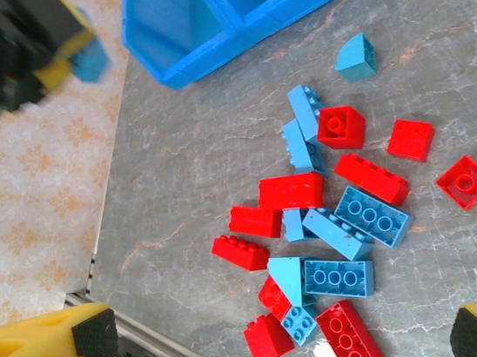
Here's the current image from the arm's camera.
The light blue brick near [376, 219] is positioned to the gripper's right.
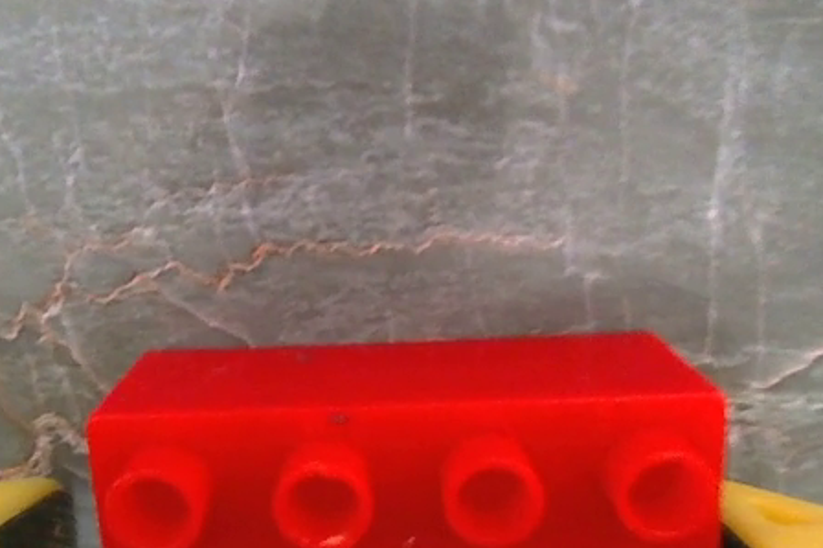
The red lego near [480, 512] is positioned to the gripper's right.
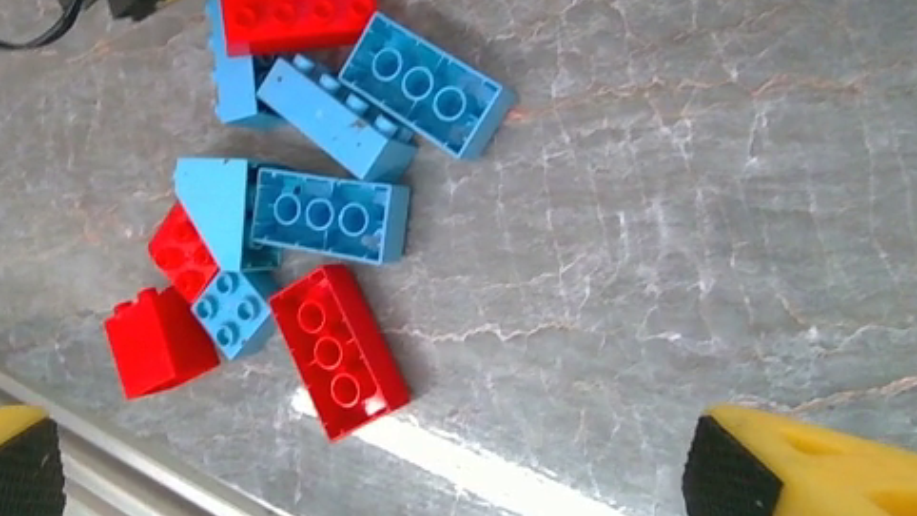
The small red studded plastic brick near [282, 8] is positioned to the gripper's left.
